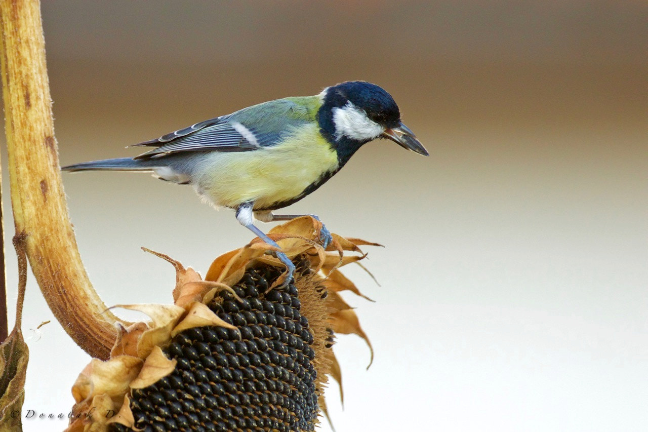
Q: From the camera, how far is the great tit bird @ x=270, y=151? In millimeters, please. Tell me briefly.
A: From the viewpoint of this photo, the great tit bird @ x=270, y=151 is 374 millimetres away.
